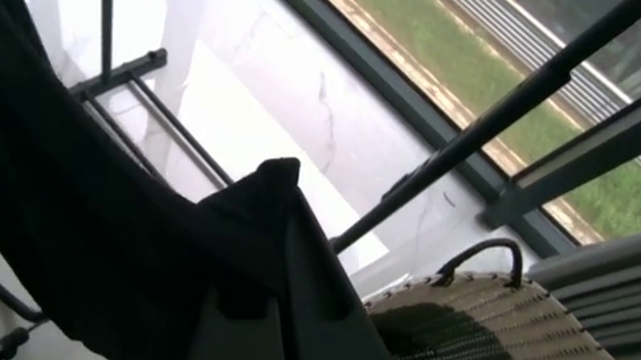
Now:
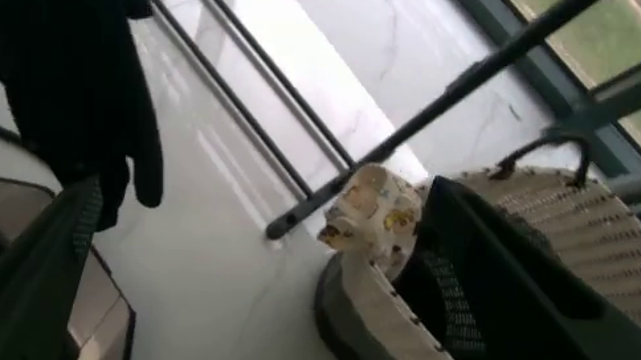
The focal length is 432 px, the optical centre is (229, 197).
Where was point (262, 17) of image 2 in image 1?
[205, 122]
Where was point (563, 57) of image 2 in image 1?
[484, 148]
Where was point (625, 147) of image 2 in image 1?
[552, 229]
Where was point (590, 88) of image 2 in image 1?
[511, 174]
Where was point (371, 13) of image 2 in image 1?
[308, 114]
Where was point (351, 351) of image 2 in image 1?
out of view
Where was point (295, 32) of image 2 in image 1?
[238, 134]
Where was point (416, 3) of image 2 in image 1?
[349, 103]
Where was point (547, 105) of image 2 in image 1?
[477, 191]
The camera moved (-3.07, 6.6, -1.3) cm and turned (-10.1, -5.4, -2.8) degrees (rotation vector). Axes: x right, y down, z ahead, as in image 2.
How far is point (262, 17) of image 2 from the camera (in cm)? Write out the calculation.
In image 1: (205, 122)
Lens distortion: small
With the camera's turn undone = (205, 122) rotated by (10.1, 5.4, 2.8) degrees = (251, 40)
Disparity in y = 40 - 17 = 23 px
Pixels from centre = 40 - 197 = -157 px
Depth = (focal length * move down - pixels from centre * move ahead) / disparity = (432 * 6.6 - (-157) * (-1.3)) / 23 = (2851.2 - 204.1) / 23 = 2647.1 / 23 = 115.1 cm
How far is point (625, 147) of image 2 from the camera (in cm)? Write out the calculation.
In image 1: (552, 229)
Lens distortion: too large to triangulate
Estimated depth: about 117.2 cm
